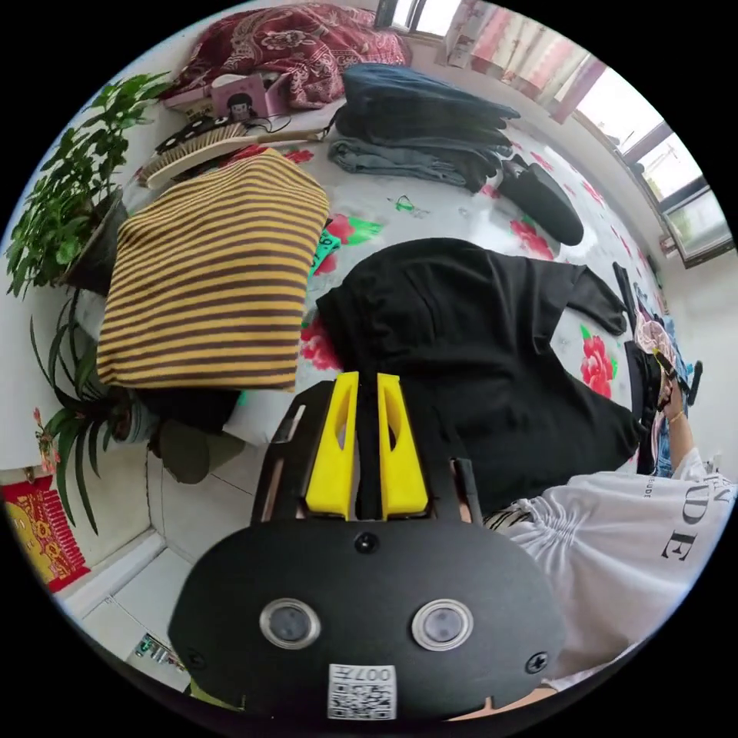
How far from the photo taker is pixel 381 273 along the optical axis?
11.63 inches

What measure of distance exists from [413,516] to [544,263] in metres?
0.559

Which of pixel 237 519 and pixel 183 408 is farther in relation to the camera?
pixel 237 519

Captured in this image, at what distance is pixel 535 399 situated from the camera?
320mm

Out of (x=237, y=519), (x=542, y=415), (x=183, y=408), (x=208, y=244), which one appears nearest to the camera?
(x=208, y=244)

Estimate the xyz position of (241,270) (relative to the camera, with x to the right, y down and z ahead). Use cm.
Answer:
(-12.8, -10.3, 17.6)

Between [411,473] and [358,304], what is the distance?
0.251 m

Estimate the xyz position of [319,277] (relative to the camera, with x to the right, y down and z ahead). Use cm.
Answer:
(-8.1, -15.1, 31.1)

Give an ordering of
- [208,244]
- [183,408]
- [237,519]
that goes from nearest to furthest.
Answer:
[208,244] → [183,408] → [237,519]

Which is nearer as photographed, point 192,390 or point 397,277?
point 192,390

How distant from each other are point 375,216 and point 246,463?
4.013 ft

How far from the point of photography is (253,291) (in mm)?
181

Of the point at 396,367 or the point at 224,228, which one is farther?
the point at 396,367

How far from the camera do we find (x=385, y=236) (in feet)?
1.090

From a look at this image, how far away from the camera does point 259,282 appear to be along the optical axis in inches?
7.16

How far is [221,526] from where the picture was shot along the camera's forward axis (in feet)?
2.979

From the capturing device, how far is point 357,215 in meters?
0.329

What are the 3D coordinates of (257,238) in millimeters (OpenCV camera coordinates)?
(-118, -141, 178)

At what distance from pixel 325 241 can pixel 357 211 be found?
12.2 centimetres

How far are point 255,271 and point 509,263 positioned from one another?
1.366ft

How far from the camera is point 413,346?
11.67 inches

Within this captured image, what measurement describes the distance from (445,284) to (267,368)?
28.1 cm

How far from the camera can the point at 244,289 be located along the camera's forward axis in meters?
0.179
